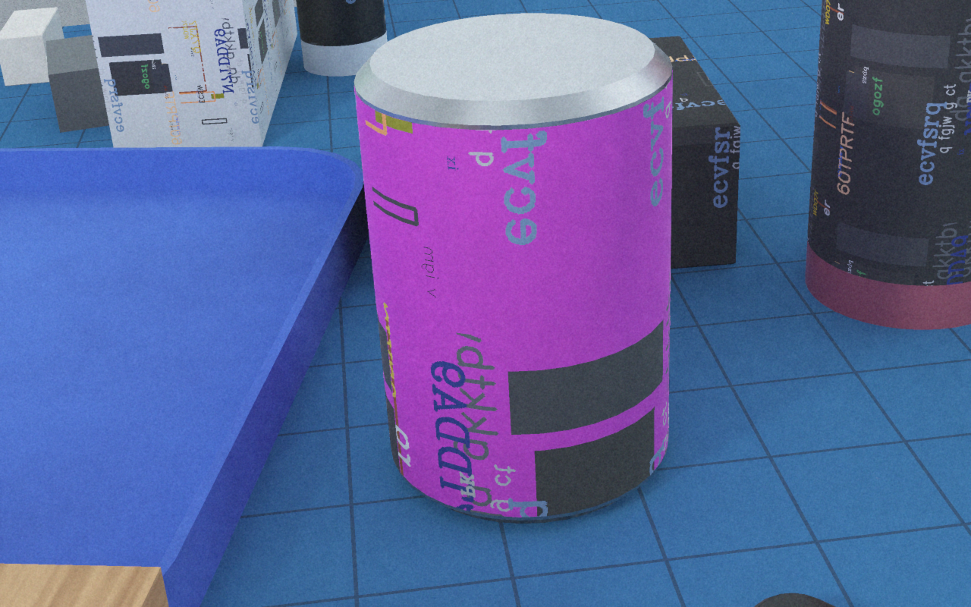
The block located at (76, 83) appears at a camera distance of 23.8 inches.
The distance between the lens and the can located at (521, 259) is 11.8 inches.
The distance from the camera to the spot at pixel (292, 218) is 19.9 inches.
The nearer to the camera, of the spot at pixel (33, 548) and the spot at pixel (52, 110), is the spot at pixel (33, 548).
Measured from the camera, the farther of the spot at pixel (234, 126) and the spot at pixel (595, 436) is the spot at pixel (234, 126).
